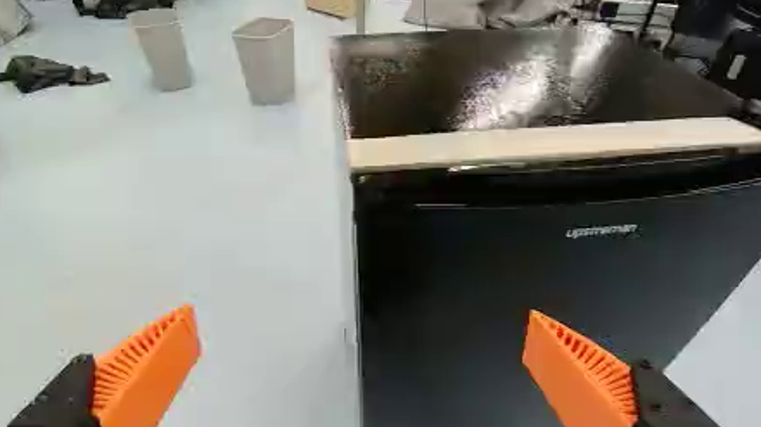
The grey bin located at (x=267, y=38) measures 0.26 m across.
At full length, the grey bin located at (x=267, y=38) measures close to 0.43 m.
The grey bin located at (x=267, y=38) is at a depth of 2.03 m.
